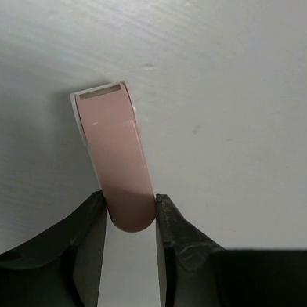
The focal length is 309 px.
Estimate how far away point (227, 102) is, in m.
0.186
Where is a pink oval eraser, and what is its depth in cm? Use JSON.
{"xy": [116, 157], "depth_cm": 13.3}
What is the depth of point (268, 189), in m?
0.225
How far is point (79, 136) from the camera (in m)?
0.170
